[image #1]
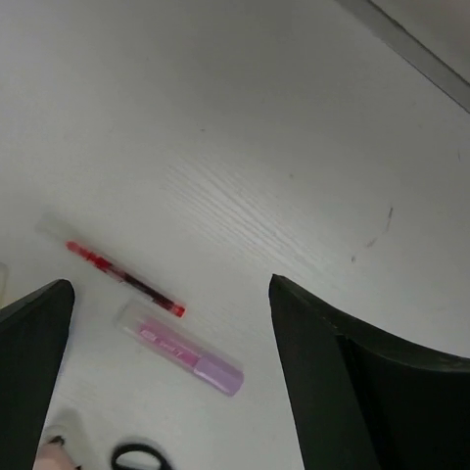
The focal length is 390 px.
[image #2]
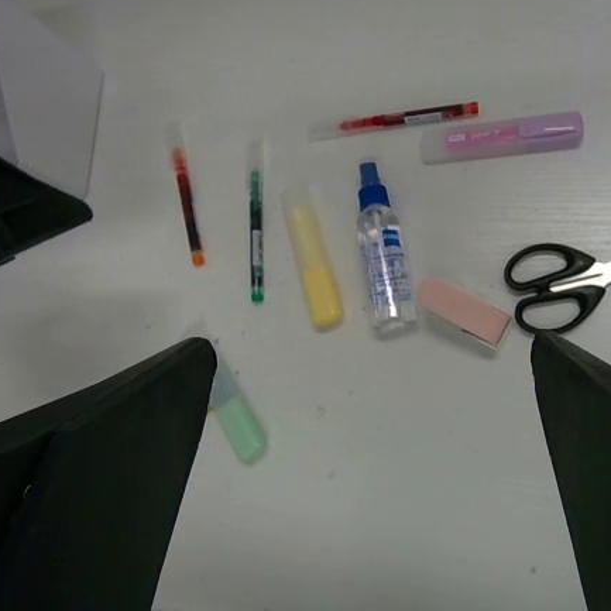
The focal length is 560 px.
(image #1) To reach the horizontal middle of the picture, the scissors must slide right.
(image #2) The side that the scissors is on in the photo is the right.
